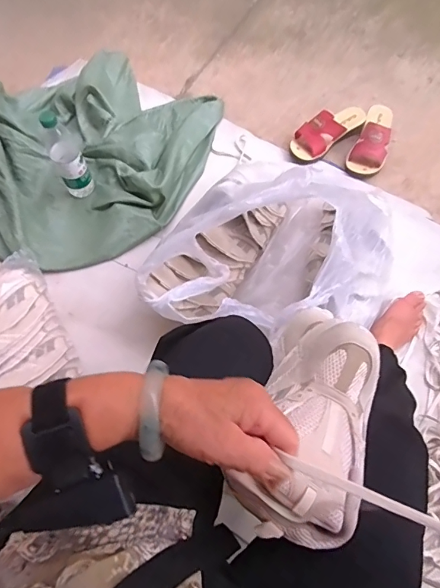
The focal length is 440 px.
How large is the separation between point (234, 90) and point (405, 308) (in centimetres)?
74.6

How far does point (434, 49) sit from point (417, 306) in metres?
0.93

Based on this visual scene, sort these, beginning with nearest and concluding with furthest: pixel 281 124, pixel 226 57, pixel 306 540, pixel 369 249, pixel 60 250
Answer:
1. pixel 306 540
2. pixel 369 249
3. pixel 60 250
4. pixel 281 124
5. pixel 226 57

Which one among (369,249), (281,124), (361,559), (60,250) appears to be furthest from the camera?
(281,124)

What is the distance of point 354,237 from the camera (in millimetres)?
694

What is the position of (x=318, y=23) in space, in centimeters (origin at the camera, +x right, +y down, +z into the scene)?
(30.3, -83.4, 134.5)

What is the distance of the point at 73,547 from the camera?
0.35m

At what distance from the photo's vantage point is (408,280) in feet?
3.11

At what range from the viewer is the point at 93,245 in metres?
0.97

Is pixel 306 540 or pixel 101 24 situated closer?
pixel 306 540

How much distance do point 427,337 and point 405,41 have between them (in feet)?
3.23

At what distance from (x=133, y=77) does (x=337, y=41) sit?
0.63 meters

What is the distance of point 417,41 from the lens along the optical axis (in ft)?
4.41

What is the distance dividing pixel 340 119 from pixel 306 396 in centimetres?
91.8

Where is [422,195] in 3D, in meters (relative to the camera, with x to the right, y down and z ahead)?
(0.496, -0.242, 1.067)

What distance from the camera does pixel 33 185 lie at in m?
1.05

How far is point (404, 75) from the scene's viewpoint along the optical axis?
4.133ft

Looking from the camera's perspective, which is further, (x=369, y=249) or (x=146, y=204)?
(x=146, y=204)

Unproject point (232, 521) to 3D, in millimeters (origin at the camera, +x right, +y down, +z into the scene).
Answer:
(14, 244, 469)

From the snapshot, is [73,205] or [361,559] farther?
[73,205]

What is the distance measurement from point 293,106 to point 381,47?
38.6 centimetres

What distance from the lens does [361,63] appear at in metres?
1.27

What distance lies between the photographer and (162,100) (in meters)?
1.16
